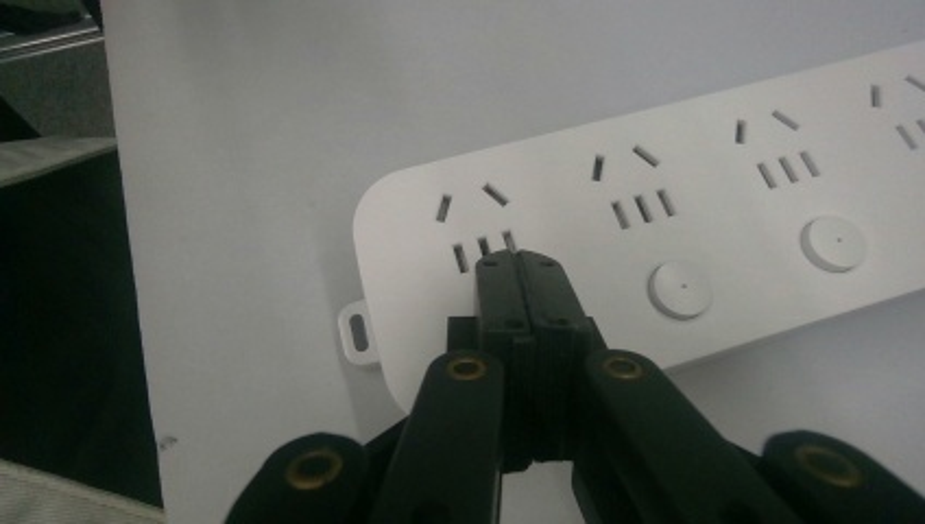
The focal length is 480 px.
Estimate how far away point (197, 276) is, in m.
0.15
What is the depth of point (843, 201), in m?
0.12
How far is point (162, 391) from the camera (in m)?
0.14
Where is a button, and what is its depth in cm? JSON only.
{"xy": [679, 289], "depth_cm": 11.3}
